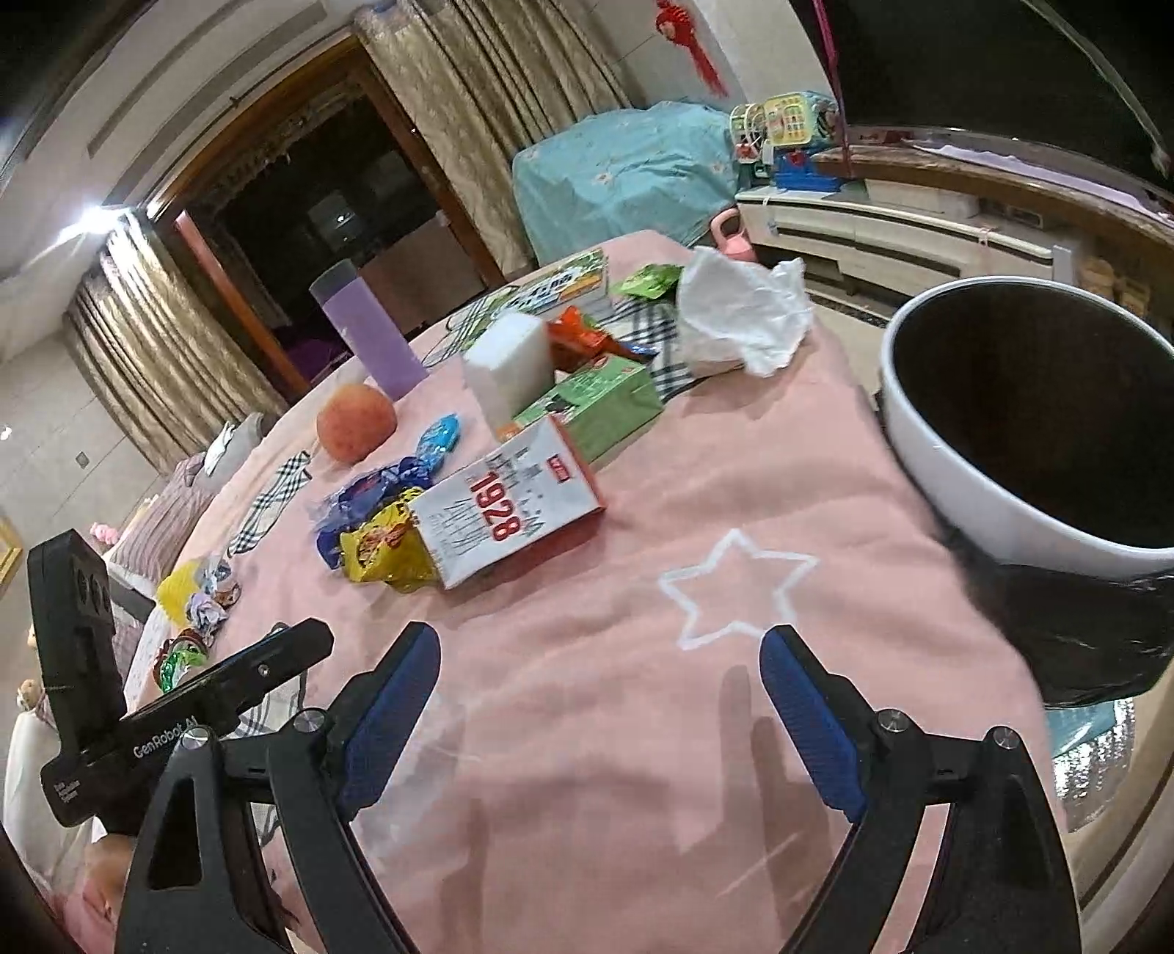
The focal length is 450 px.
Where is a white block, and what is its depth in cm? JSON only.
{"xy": [511, 368], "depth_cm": 24.0}
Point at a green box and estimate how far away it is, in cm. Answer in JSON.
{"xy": [599, 404], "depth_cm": 23.5}
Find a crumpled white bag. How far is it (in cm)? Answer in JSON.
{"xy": [742, 312], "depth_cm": 22.0}
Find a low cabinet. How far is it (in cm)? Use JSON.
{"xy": [918, 221], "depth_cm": 68.4}
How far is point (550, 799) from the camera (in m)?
0.130
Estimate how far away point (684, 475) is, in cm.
20.8
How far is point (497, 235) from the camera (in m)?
2.040
